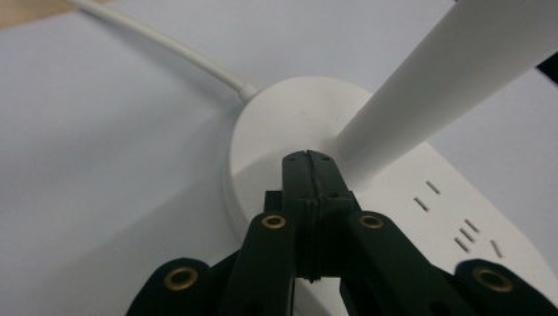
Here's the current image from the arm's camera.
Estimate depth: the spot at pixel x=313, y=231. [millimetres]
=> 77 millimetres.
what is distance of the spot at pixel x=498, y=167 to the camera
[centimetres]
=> 19.9 centimetres.
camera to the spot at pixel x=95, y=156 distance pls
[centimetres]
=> 12.9 centimetres.
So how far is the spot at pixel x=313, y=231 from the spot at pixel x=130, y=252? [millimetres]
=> 82 millimetres.
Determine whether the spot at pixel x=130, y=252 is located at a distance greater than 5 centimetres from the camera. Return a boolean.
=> True
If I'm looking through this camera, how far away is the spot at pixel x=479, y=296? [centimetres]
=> 5.2 centimetres.
